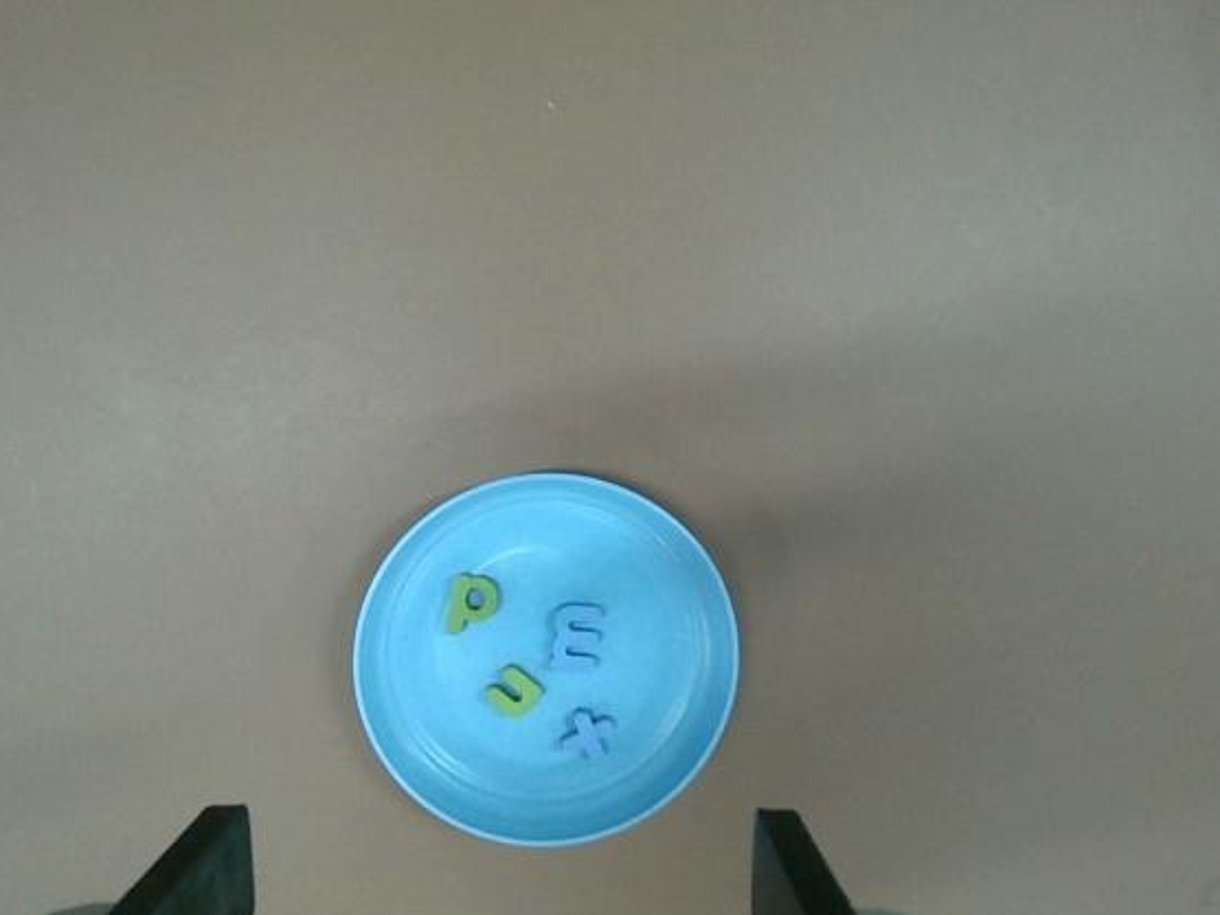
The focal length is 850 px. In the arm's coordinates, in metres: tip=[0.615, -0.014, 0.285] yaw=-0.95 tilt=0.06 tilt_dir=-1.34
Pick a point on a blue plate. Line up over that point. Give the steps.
Blue plate: pixel (545, 641)
Spot straight below the gripper: (504, 591)
Error right in the picture: about 0.022 m
Error up in the picture: about -0.028 m
Picture right, in the arm's axes = (cos(yaw), sin(yaw)) = (cos(-0.95), sin(-0.95)) = (0.582, -0.813)
Picture up, in the arm's axes = (-sin(yaw), cos(yaw)) = (0.813, 0.582)
Move = error right * picture right + error up * picture up = 0.022 * (0.582, -0.813) + (-0.028) * (0.813, 0.582) = (-0.010, -0.034) m
Target = tip + move = (0.615, -0.014) + (-0.010, -0.034) = (0.605, -0.048) m
Length of the move = sqrt((-0.010)^2 + (-0.034)^2) = 0.035 m
Already lined up (within 0.02 m)? 0.035 >= 0.02, so no
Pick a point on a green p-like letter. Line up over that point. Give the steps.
Green p-like letter: pixel (472, 591)
Spot straight below the gripper: (504, 591)
Error right in the picture: about -0.016 m
Error up in the picture: about 0.002 m
Picture right, in the arm's axes = (cos(yaw), sin(yaw)) = (cos(-0.95), sin(-0.95)) = (0.582, -0.813)
Picture up, in the arm's axes = (-sin(yaw), cos(yaw)) = (0.813, 0.582)
Move = error right * picture right + error up * picture up = -0.016 * (0.582, -0.813) + 0.002 * (0.813, 0.582) = (-0.008, 0.014) m
Target = tip + move = (0.615, -0.014) + (-0.008, 0.014) = (0.607, 0.000) m
Length of the move = sqrt((-0.008)^2 + 0.014^2) = 0.016 m
Already lined up (within 0.02 m)? 0.016 < 0.02, so yes
